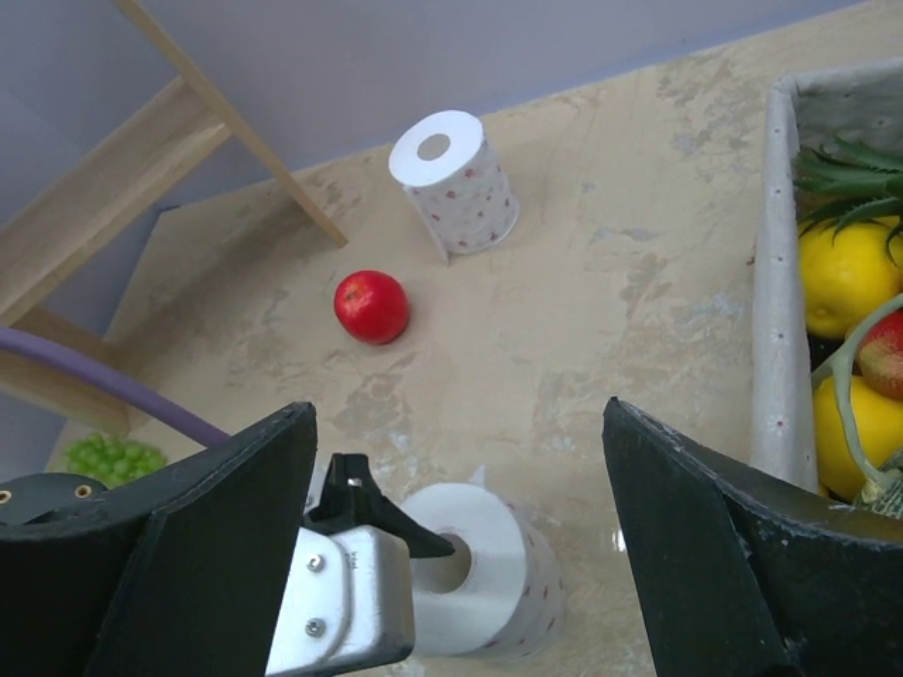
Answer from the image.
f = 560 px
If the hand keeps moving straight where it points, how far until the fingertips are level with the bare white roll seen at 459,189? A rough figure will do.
16 inches
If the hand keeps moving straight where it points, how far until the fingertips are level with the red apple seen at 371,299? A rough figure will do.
13 inches
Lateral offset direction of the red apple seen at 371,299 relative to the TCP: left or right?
left
